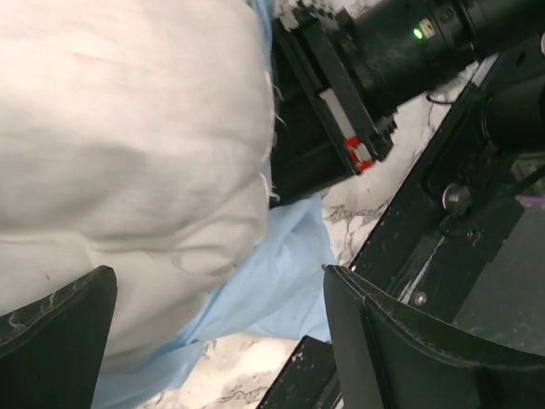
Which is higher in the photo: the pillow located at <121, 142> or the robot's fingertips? The pillow located at <121, 142>.
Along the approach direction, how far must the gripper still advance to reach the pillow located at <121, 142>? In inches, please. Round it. 1 in forward.
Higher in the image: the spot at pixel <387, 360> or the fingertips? The fingertips.
